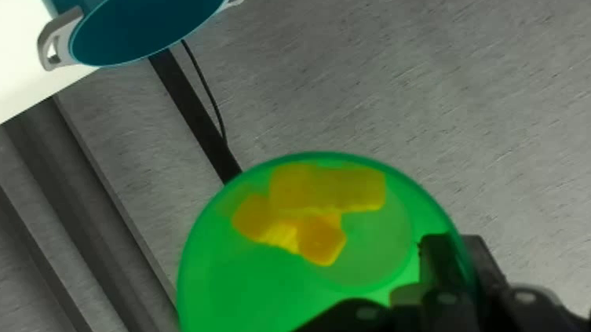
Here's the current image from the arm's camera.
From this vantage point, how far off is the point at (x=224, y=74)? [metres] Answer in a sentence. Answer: Along the camera's viewing axis, the point at (x=224, y=74) is 1.099 m out.
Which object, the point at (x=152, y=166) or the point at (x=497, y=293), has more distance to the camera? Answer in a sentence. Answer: Looking at the point at (x=152, y=166) and the point at (x=497, y=293), the one further back is the point at (x=152, y=166).
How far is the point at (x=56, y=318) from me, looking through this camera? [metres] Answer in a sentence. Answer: The point at (x=56, y=318) lies at roughly 1.040 m from the camera.
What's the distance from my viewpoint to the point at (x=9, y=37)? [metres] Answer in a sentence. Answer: The point at (x=9, y=37) is at a depth of 0.468 m.
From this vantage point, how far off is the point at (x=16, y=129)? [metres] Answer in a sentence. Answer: The point at (x=16, y=129) is at a depth of 1.030 m.
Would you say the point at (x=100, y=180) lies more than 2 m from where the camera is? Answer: Nope.
